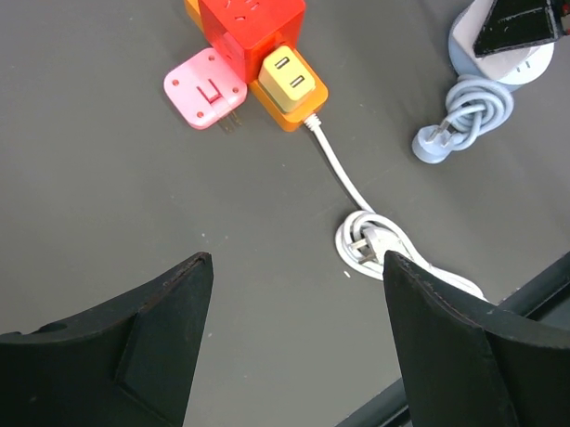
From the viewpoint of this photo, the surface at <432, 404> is 0.09 m away.
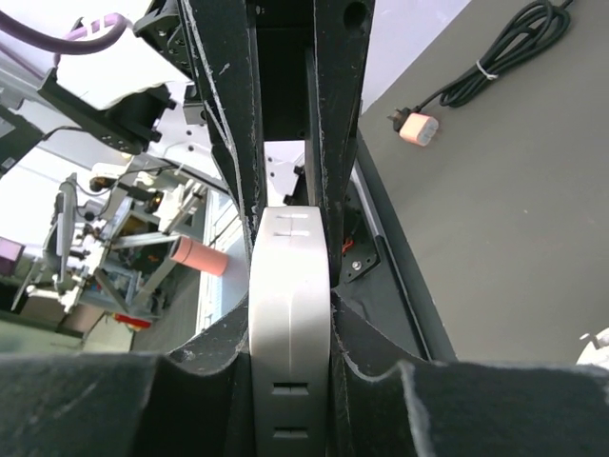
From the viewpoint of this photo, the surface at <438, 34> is 0.66 m away.
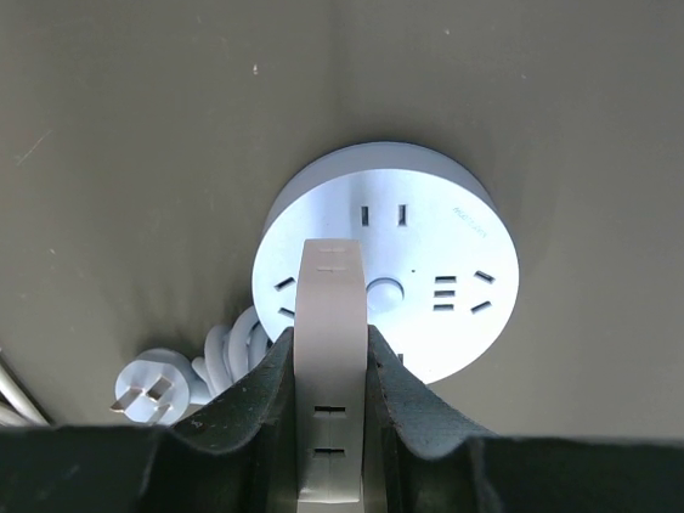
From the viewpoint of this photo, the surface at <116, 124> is 0.18 m away.
